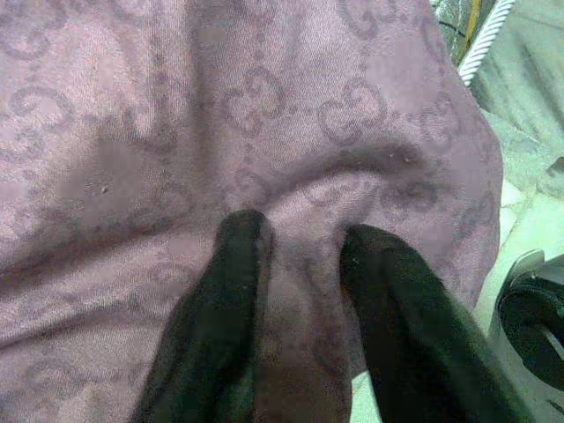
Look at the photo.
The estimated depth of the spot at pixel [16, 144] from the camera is 7.8cm.
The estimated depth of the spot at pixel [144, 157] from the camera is 8.6cm.
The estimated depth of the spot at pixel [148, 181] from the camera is 8.9cm.
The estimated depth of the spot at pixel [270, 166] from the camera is 9.9cm.
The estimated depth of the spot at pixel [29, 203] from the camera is 7.9cm.
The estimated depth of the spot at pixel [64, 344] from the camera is 8.8cm.
